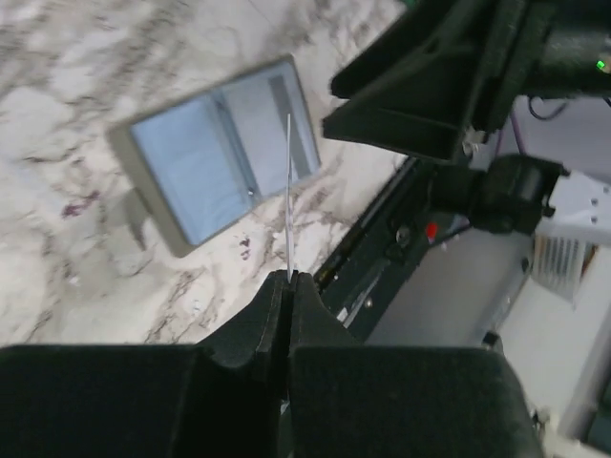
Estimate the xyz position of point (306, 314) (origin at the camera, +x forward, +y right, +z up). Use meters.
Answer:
(0.097, 0.000, -0.021)

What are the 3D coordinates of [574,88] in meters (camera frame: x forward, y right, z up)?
(0.192, 0.138, 0.076)

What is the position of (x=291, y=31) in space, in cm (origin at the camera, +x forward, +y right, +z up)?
(30.7, -1.4, 16.7)

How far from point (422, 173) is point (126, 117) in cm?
35.8

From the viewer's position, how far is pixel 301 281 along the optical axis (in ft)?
0.416

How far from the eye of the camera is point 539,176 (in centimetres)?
39.7

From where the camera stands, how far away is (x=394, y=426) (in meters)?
0.029

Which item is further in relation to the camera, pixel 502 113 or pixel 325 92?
pixel 325 92

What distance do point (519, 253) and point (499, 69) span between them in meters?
0.791

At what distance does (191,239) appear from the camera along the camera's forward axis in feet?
0.914

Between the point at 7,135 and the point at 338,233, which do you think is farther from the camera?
the point at 338,233

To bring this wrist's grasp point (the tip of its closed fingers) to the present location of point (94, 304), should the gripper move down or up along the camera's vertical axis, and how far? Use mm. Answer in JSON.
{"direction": "down", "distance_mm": 30}

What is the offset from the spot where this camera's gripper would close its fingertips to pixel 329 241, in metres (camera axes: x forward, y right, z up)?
(0.254, 0.029, 0.010)

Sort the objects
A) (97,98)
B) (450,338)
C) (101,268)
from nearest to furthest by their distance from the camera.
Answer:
1. (97,98)
2. (101,268)
3. (450,338)

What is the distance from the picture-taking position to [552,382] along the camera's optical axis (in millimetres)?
2034

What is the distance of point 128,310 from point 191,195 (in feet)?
0.317

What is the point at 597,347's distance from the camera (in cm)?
211.5

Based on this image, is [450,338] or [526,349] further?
[526,349]

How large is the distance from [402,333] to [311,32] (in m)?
0.429

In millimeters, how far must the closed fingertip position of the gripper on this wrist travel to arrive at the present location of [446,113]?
128

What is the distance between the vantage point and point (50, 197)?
222 mm

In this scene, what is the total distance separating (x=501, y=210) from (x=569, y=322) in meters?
2.009

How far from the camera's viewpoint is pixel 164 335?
29.7 centimetres

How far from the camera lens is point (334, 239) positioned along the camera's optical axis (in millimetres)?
409

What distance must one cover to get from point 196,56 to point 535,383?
227.1 centimetres

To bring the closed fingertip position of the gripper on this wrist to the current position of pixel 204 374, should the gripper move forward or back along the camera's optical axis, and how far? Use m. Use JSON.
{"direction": "back", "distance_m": 0.110}

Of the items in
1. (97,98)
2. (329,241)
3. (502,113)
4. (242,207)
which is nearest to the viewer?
(502,113)
